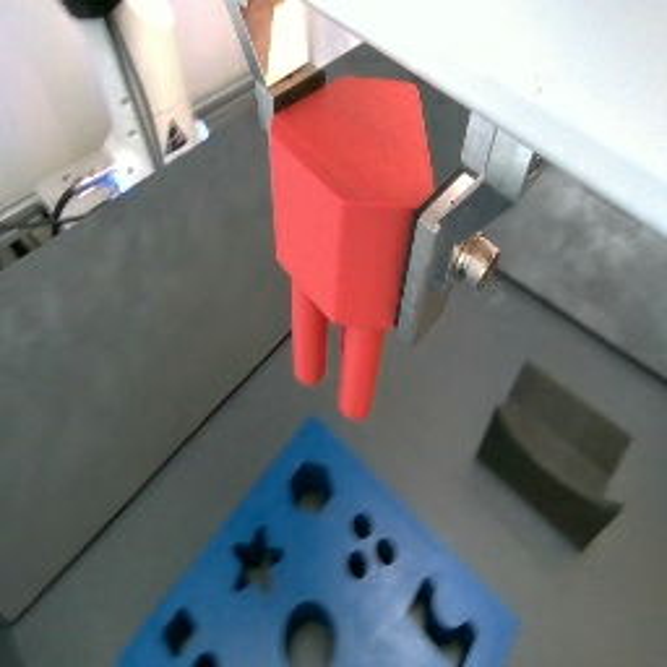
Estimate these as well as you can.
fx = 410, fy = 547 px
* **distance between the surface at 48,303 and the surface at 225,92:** 67.7 cm
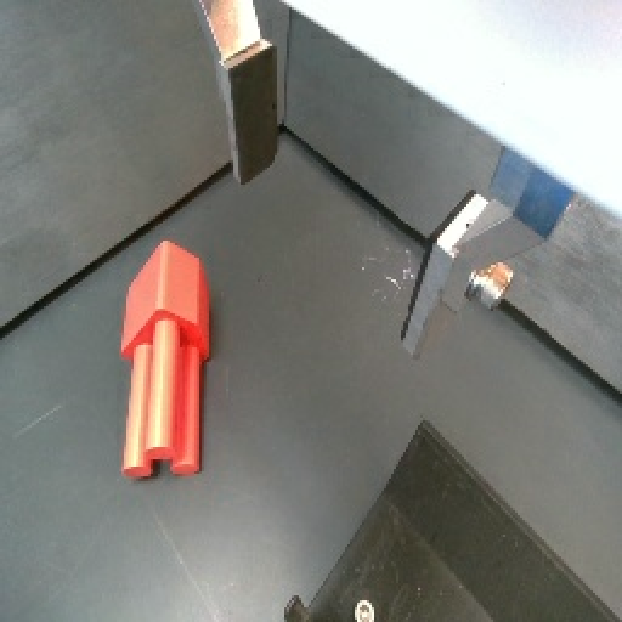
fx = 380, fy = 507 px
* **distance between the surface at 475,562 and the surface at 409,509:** 3.7 cm
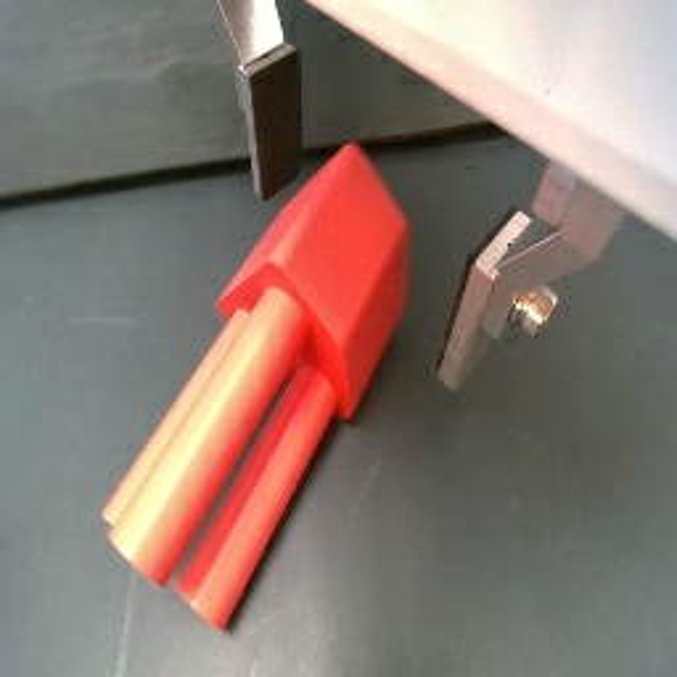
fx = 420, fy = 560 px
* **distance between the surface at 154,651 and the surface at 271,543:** 3.8 cm
